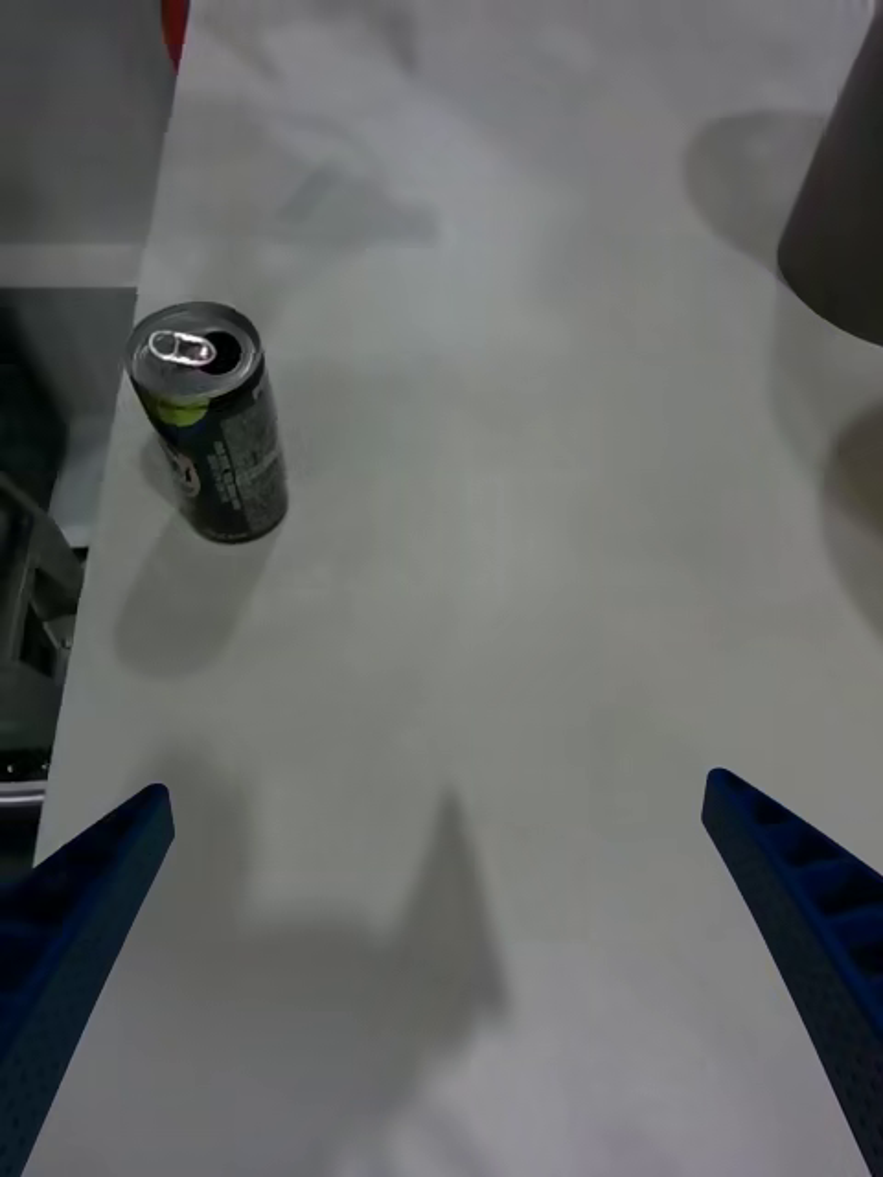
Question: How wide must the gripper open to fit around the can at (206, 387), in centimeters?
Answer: Approx. 4.8cm.

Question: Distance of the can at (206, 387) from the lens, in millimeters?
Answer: Approx. 268mm.

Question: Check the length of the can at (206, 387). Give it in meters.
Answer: Approx. 0.108m.

